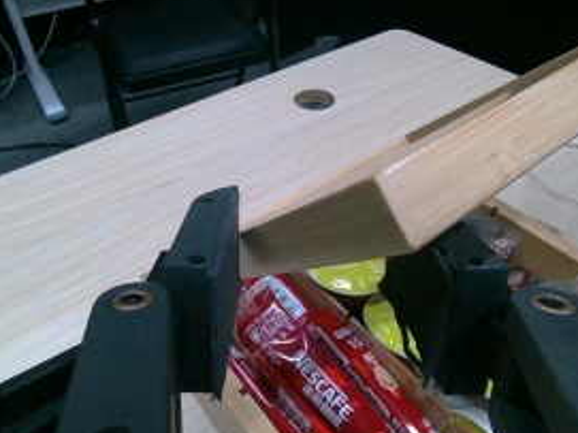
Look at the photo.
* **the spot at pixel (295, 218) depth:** 0.091m
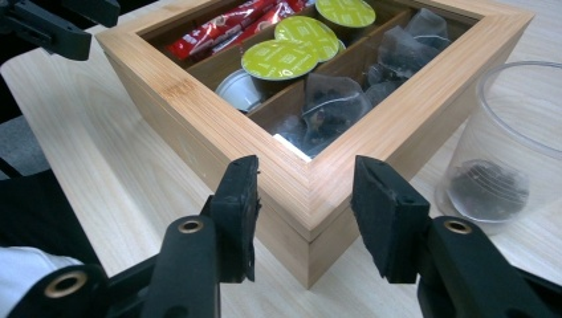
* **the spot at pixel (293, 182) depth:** 0.126m
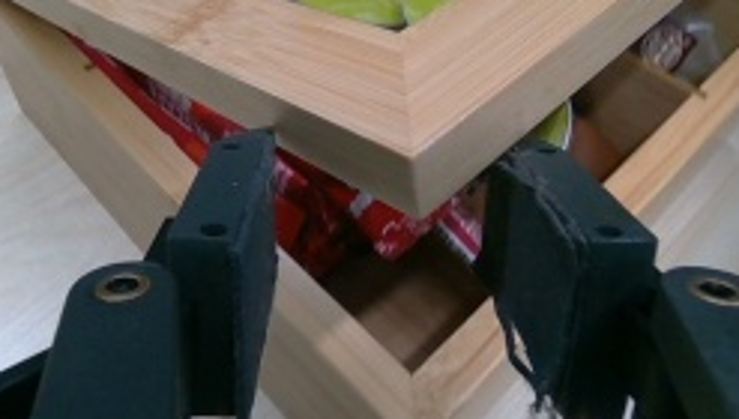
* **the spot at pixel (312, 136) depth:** 0.101m
